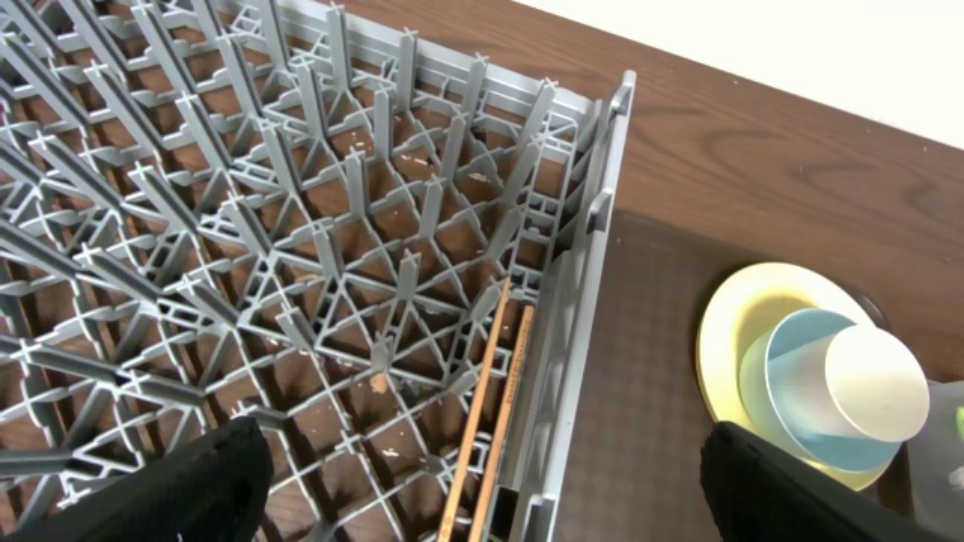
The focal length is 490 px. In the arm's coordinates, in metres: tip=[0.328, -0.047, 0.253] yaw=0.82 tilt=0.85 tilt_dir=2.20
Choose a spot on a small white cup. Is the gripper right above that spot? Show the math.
Small white cup: at (872, 383)
Where the gripper would land: (400, 457)
Offset right in the image ≈ 0.292 m
Offset up in the image ≈ 0.047 m
Image right, in the arm's axes = (cos(yaw), sin(yaw)) = (cos(0.82), sin(0.82)) = (0.682, 0.731)
Image up, in the arm's axes = (-sin(yaw), cos(yaw)) = (-0.731, 0.682)
Move = offset right × image right + offset up × image up = 0.292 × (0.682, 0.731) + 0.047 × (-0.731, 0.682) = (0.165, 0.246) m
New position = tip + move = (0.328, -0.047) + (0.165, 0.246) = (0.493, 0.199) m
Length of the move = √(0.165² + 0.246²) = 0.296 m
Lined up (within 0.02 m)? 0.296 ≥ 0.02, so no
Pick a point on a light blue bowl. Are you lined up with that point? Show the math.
Light blue bowl: at (803, 331)
Where the gripper would land: (400, 457)
Offset right in the image ≈ 0.292 m
Offset up in the image ≈ 0.092 m
Image right, in the arm's axes = (cos(yaw), sin(yaw)) = (cos(0.82), sin(0.82)) = (0.682, 0.731)
Image up, in the arm's axes = (-sin(yaw), cos(yaw)) = (-0.731, 0.682)
Move = offset right × image right + offset up × image up = 0.292 × (0.682, 0.731) + 0.092 × (-0.731, 0.682) = (0.132, 0.276) m
New position = tip + move = (0.328, -0.047) + (0.132, 0.276) = (0.460, 0.229) m
Length of the move = √(0.132² + 0.276²) = 0.306 m
Lined up (within 0.02 m)? 0.306 ≥ 0.02, so no
